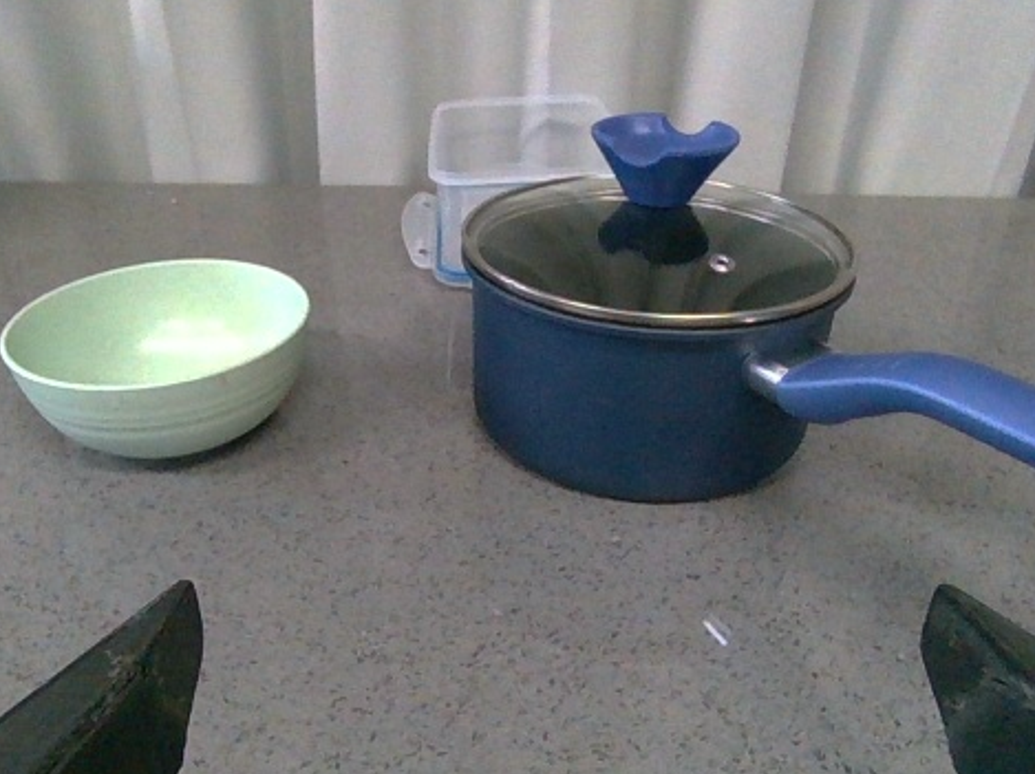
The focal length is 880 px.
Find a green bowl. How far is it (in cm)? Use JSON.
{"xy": [159, 351], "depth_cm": 44.9}
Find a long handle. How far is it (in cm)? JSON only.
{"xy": [980, 431], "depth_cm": 25.7}
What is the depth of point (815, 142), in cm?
74.3
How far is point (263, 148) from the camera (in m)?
0.74
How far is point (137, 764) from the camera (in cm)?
8.4
